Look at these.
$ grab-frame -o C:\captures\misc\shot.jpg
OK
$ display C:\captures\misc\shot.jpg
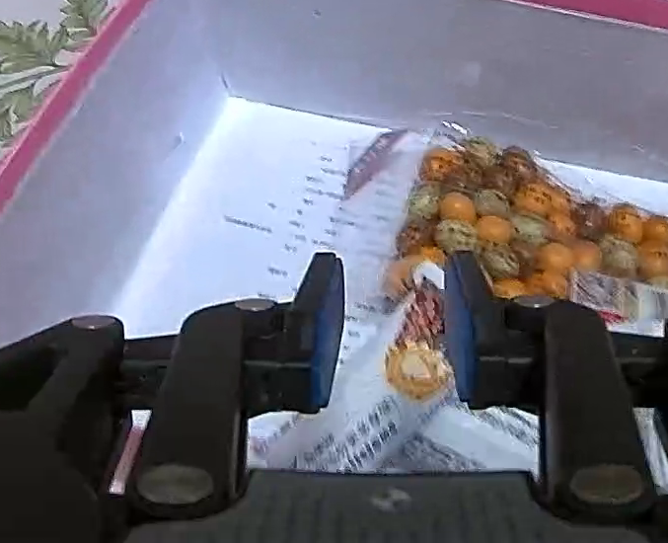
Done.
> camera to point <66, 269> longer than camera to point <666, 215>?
nope
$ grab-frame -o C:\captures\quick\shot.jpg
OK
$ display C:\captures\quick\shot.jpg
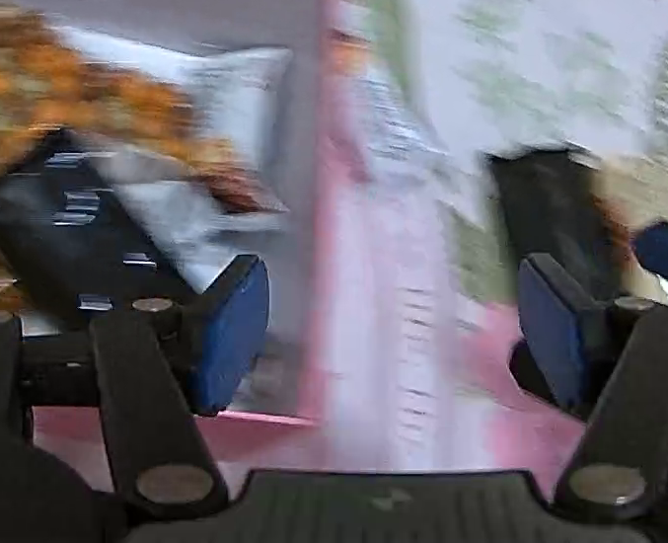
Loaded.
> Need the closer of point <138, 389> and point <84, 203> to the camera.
point <138, 389>
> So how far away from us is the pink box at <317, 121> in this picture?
27.7 cm
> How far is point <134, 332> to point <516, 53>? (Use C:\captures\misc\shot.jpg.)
20.1 cm
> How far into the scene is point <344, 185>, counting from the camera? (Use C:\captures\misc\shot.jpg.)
34.6 cm
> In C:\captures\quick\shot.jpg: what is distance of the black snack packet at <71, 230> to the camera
24.9 cm
